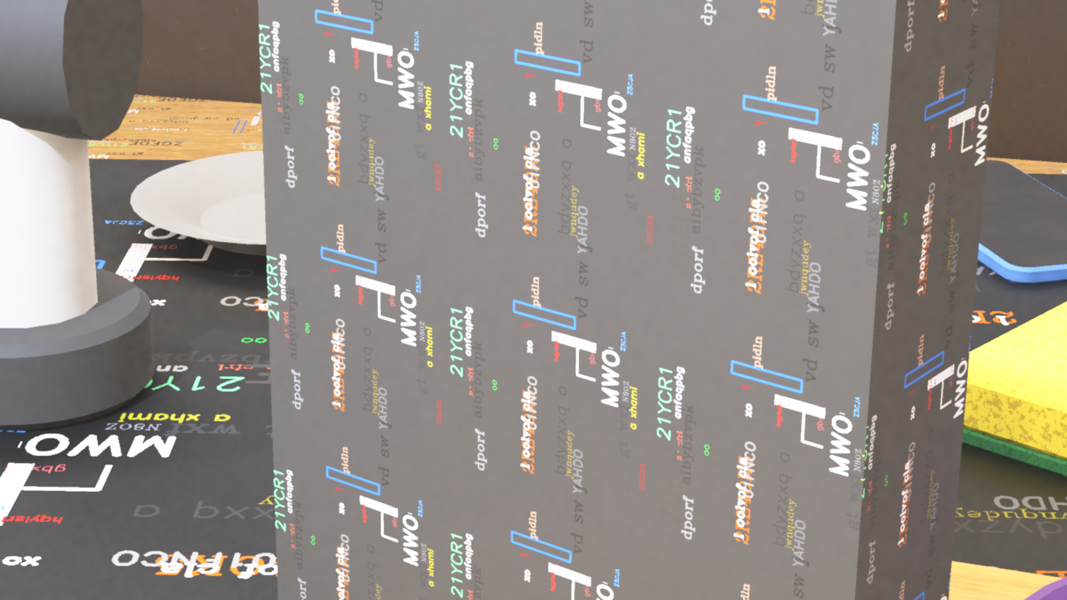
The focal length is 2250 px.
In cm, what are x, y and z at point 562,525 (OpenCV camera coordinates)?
(0.7, 5.9, 58.9)

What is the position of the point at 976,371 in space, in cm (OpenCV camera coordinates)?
(16.6, 2.7, 84.1)

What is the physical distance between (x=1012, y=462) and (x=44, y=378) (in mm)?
360

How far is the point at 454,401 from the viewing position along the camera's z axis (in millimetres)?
600

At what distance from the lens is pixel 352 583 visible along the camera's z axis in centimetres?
64.4

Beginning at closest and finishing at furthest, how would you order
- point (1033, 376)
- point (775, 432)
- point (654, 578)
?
1. point (775, 432)
2. point (654, 578)
3. point (1033, 376)

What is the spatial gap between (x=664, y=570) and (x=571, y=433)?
42mm

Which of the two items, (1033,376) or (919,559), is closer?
(919,559)

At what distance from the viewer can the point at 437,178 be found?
1.906ft

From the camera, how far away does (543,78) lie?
0.551 meters

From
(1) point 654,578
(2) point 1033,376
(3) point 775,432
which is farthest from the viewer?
(2) point 1033,376

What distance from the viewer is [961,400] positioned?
0.563 meters

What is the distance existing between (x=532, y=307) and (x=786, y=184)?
0.284ft

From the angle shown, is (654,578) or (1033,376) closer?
(654,578)

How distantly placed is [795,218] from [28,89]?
1.244ft

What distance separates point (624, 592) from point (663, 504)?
30mm

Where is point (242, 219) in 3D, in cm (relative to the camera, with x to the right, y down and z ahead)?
(-13.8, -3.8, 106.8)

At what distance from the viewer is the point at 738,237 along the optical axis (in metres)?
0.529

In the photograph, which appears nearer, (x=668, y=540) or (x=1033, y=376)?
(x=668, y=540)

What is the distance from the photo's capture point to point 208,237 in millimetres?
1008

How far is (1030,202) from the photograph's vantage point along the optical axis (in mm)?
1092

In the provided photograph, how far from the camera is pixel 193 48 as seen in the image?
169.38 inches

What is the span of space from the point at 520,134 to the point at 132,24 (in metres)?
0.335
